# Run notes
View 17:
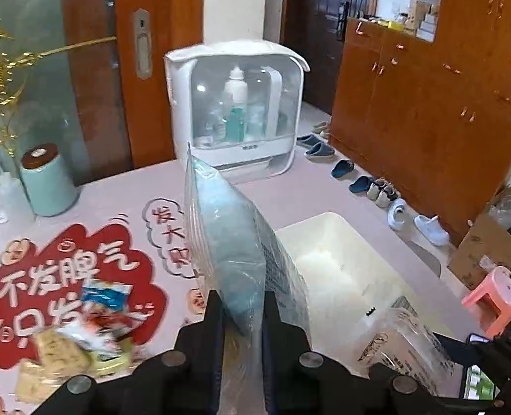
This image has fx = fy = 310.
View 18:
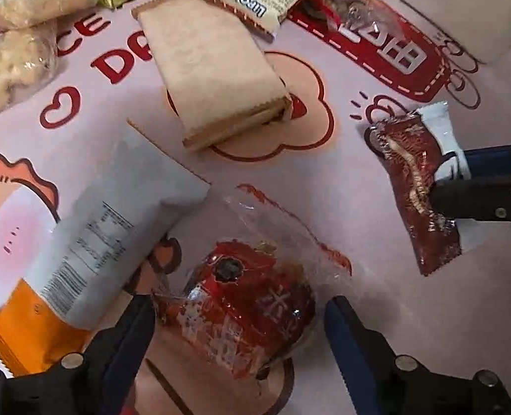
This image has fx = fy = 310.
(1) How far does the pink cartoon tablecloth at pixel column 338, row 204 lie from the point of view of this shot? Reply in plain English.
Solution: Depth: 142 mm.
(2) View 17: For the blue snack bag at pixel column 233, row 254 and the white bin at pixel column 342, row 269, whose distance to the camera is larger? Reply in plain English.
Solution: The white bin is the more distant one.
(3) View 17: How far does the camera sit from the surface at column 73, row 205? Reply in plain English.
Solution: It's about 595 mm away.
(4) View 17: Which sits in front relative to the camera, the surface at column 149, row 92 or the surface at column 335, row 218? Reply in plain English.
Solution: The closer one is the surface at column 335, row 218.
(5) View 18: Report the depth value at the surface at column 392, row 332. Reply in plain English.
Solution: 126 mm.
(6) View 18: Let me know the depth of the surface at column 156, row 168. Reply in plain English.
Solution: About 123 mm.
